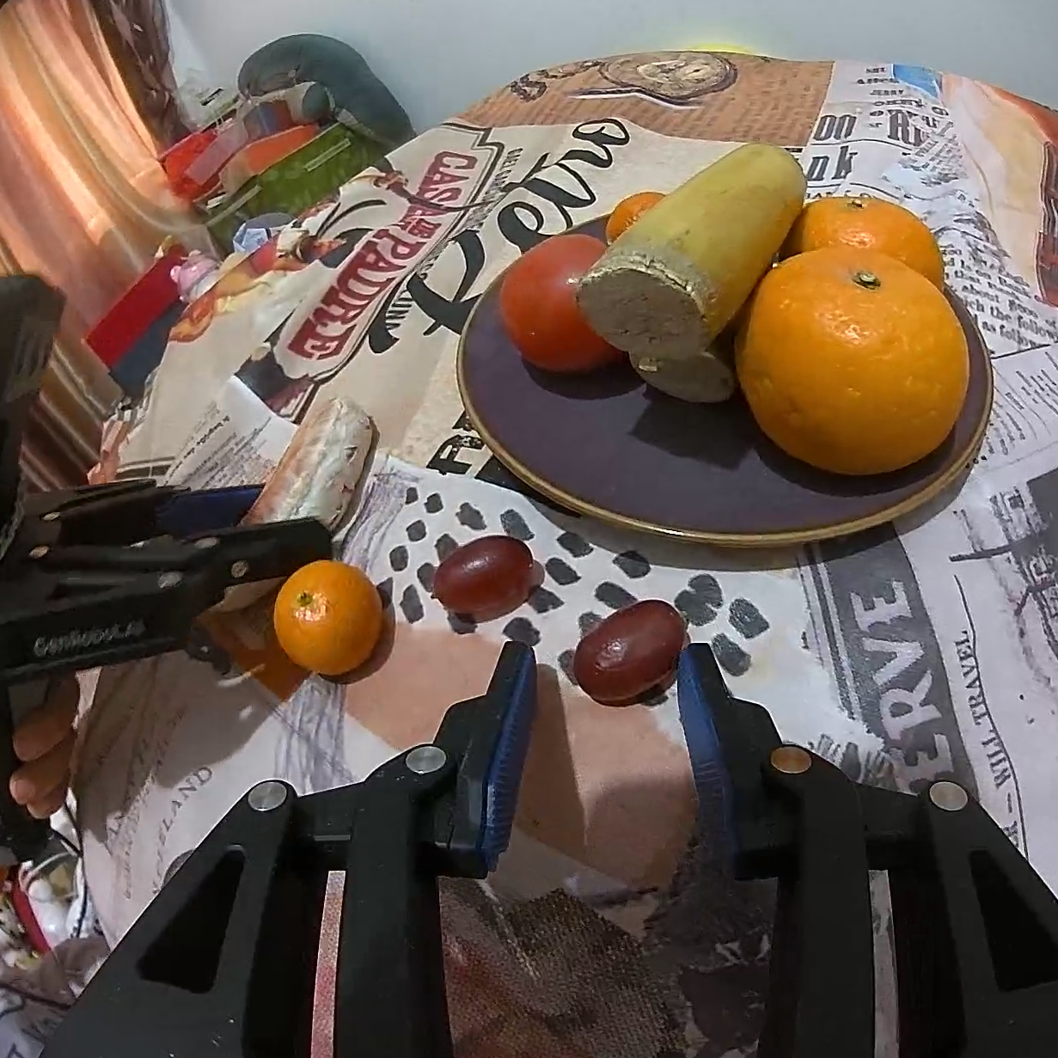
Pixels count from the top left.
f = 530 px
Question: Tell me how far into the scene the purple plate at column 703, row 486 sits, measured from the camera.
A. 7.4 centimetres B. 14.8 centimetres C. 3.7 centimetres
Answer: B.

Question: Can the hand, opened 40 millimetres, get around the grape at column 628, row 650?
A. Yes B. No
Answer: A.

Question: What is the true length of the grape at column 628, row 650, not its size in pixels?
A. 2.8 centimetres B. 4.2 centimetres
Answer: A.

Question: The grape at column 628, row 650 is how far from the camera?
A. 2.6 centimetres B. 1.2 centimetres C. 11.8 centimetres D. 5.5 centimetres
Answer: C.

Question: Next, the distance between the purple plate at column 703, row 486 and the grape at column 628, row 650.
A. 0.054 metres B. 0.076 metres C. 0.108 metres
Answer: A.

